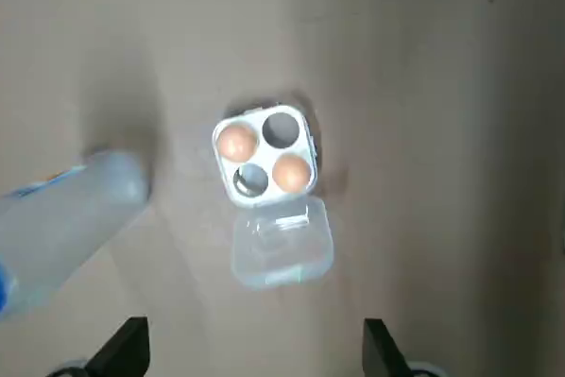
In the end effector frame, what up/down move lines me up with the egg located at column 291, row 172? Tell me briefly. Should be 5.5 centimeters up.
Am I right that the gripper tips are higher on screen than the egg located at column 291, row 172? No.
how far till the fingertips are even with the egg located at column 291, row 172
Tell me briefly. Looks like 24.7 centimeters.
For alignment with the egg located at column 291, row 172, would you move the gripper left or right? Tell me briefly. Right, I think.
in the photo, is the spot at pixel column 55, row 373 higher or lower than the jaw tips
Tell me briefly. In the photo, the spot at pixel column 55, row 373 appears lower than the jaw tips.
